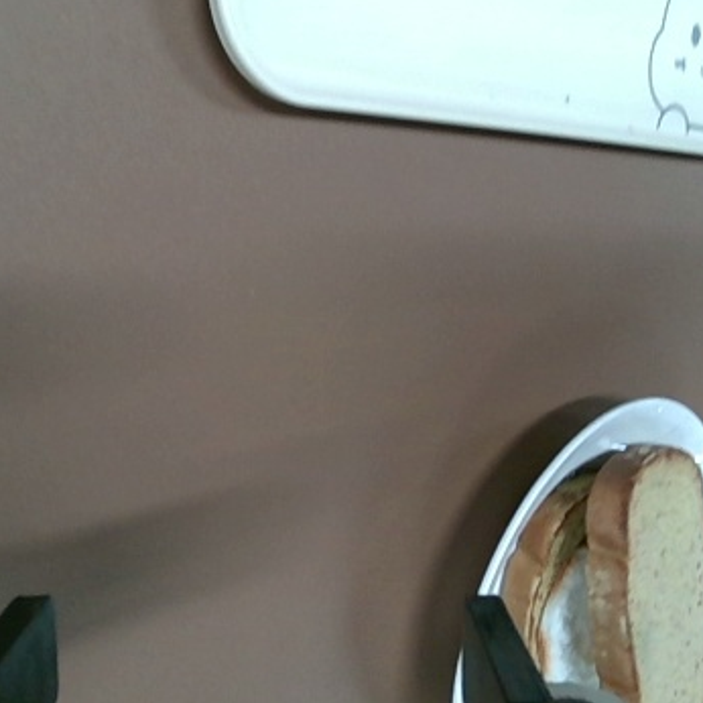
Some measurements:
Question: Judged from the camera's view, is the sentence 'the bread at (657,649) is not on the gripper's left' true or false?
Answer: true

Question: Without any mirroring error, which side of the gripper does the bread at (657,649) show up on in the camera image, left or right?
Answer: right

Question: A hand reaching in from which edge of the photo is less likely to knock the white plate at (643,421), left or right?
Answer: left

